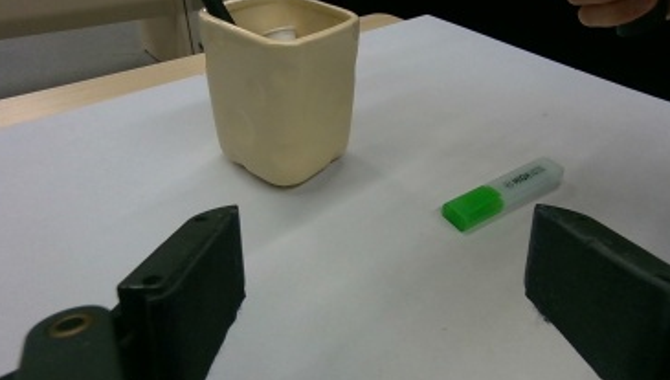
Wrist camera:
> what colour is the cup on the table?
Cream / pale yellow
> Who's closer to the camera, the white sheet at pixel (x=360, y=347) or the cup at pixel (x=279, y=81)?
white sheet
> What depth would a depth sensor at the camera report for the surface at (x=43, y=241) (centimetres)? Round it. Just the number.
26
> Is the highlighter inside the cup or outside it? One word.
Outside
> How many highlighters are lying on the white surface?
There is one highlighter lying on it.
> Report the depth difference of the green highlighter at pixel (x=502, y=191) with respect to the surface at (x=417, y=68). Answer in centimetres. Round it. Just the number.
-20
